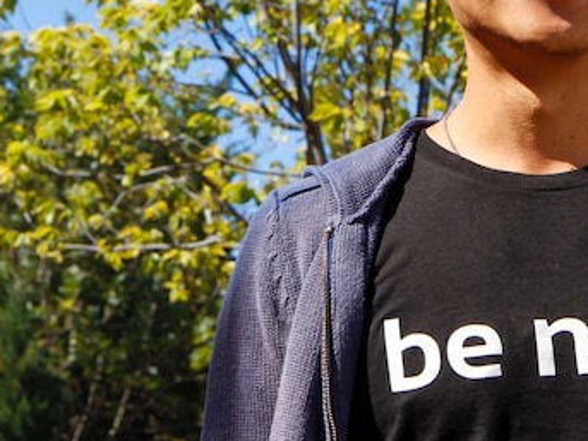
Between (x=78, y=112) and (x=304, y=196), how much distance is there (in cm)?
1232

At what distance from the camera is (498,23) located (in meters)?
2.28

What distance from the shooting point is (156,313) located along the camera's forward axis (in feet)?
85.1

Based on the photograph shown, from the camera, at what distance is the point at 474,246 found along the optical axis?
2.26 meters

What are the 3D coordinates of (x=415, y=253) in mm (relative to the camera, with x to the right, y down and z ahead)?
(160, 43, 2286)

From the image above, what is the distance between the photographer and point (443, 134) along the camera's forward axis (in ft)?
7.98

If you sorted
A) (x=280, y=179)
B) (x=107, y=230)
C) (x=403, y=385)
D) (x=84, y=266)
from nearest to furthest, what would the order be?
(x=403, y=385), (x=280, y=179), (x=107, y=230), (x=84, y=266)

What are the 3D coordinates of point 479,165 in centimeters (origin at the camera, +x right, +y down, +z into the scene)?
(25, -7, 234)

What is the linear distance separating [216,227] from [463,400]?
12840 millimetres

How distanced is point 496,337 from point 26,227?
24.4m

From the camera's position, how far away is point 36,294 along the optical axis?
25954 millimetres

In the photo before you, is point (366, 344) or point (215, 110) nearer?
point (366, 344)

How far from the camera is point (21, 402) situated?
2372 centimetres

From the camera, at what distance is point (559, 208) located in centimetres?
229

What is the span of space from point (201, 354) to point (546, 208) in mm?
14438

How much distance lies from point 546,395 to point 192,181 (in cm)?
1394

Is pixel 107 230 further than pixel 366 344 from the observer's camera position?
Yes

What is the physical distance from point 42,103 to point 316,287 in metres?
12.1

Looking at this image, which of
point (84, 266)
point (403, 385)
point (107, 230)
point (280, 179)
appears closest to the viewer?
point (403, 385)

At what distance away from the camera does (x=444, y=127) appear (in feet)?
7.99

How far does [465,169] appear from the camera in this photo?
2.34 meters

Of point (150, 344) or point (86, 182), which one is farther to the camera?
point (150, 344)

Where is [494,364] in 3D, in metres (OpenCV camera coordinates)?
(0.25, 0.18, 2.15)
